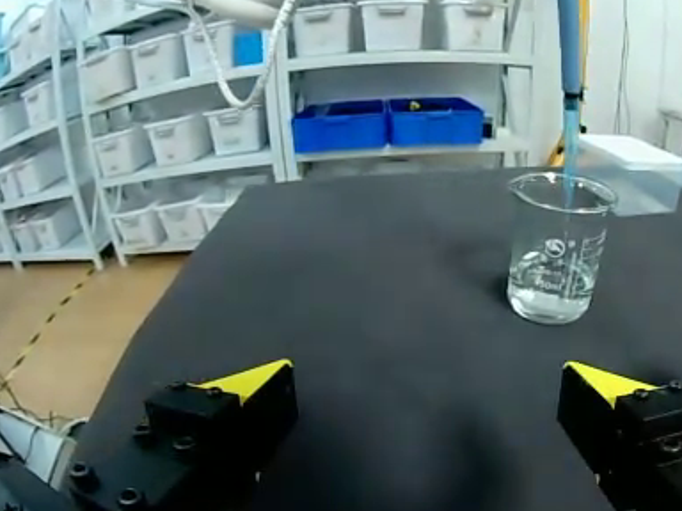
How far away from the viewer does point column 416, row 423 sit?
It's about 165 millimetres away.
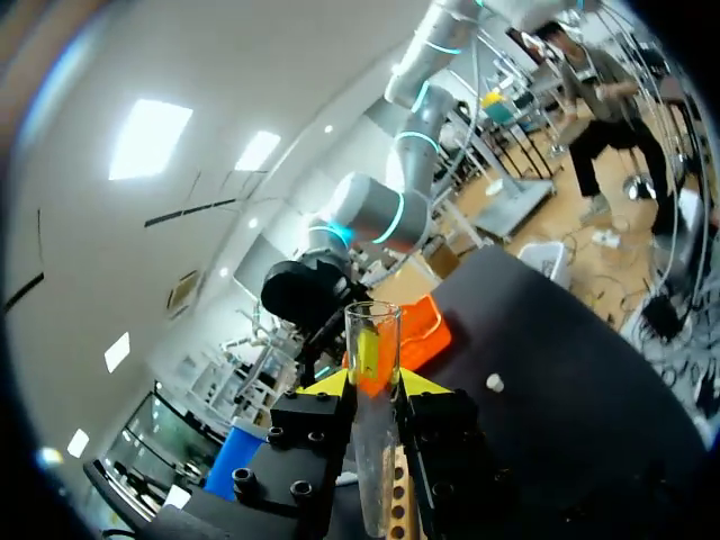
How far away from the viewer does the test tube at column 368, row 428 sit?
It's about 94 millimetres away.
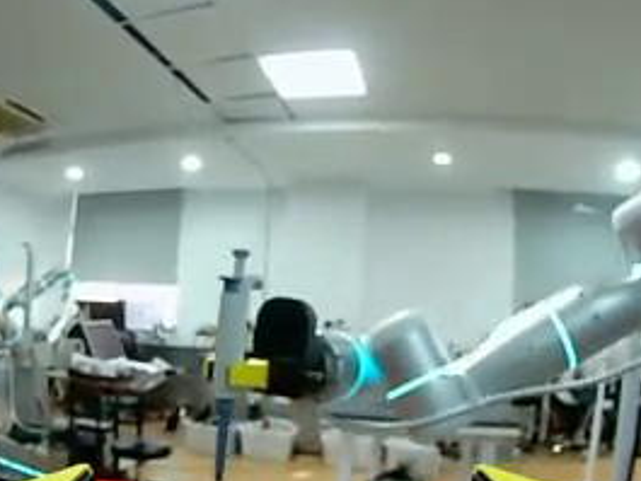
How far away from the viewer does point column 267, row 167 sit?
It's about 5013 millimetres away.
